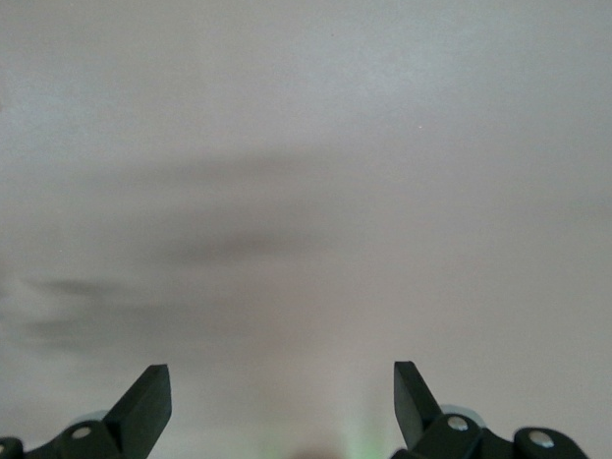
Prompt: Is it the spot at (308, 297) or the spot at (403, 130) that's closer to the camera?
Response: spot at (403, 130)

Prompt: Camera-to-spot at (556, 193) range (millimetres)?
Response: 499

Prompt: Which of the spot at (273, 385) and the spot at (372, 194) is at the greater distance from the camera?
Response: spot at (273, 385)

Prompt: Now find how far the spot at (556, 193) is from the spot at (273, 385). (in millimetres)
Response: 498

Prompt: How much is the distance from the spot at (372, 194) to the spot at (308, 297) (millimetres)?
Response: 176

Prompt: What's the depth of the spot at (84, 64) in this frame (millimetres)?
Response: 468

